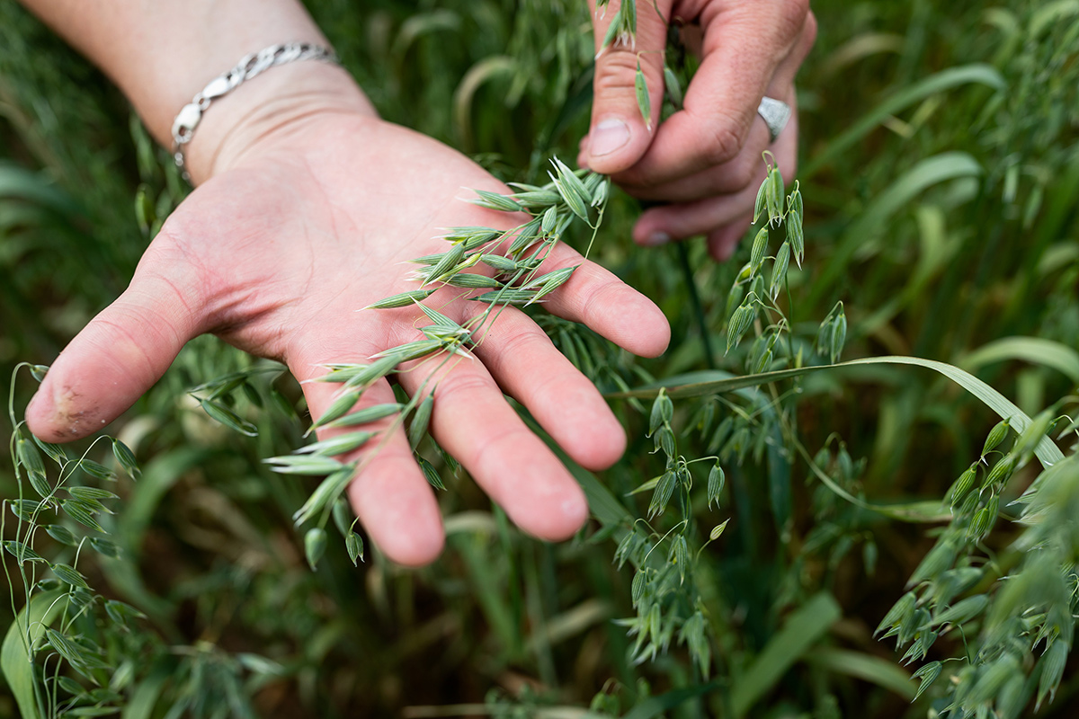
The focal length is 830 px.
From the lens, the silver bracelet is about 29.1 centimetres away.
